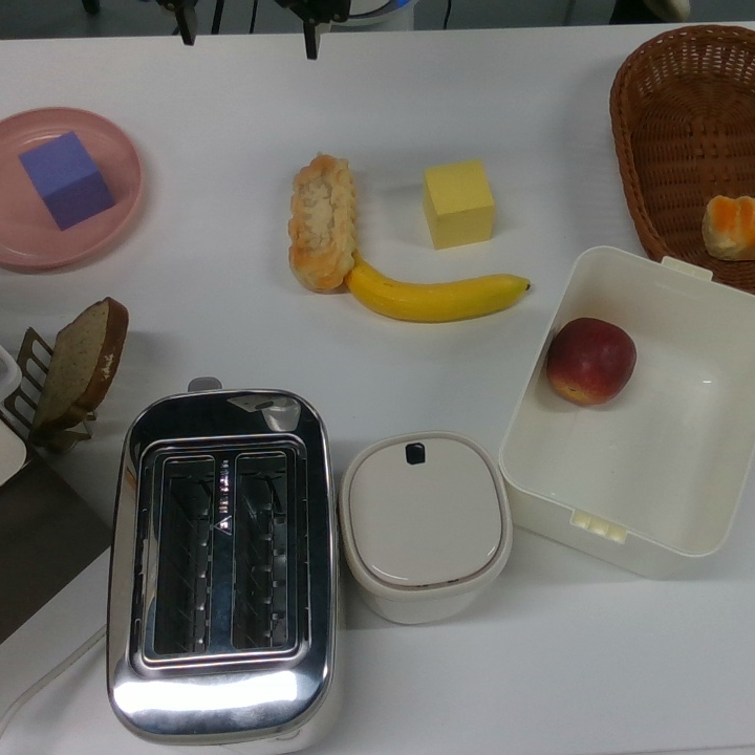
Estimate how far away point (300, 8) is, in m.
0.65
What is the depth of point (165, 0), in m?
0.65
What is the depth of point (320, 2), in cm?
65.2
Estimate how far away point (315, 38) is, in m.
0.68
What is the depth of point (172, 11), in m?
0.67
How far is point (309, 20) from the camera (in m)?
0.66
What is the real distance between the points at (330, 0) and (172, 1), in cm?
11.4
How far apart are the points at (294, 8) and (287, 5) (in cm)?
1.0
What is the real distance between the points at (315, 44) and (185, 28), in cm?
9.4
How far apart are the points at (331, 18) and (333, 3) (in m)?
0.01
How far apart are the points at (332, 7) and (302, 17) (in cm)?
2.5
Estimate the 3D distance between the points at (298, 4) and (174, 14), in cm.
9.8
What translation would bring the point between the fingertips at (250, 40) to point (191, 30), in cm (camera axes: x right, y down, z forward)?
-4.2, -0.4, -0.8
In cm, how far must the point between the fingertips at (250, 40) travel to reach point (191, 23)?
4.4
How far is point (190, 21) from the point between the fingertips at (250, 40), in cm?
4.5
